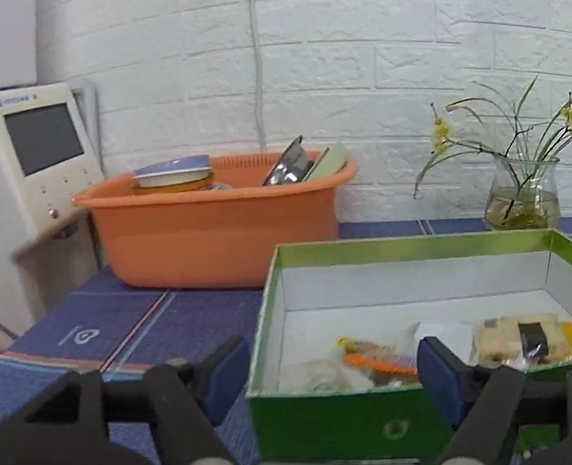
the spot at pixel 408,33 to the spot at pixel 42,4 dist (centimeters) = 66.0
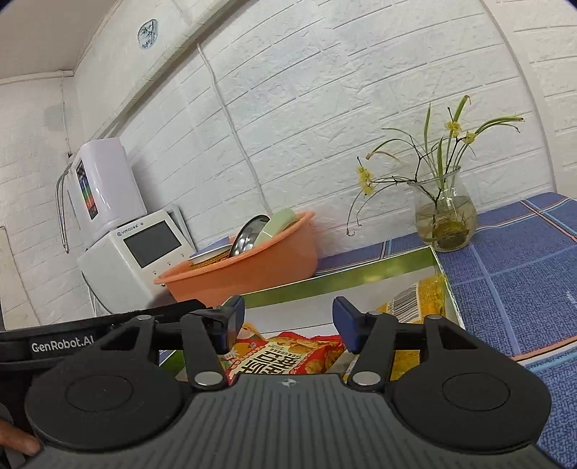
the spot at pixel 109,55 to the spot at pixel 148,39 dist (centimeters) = 28.2
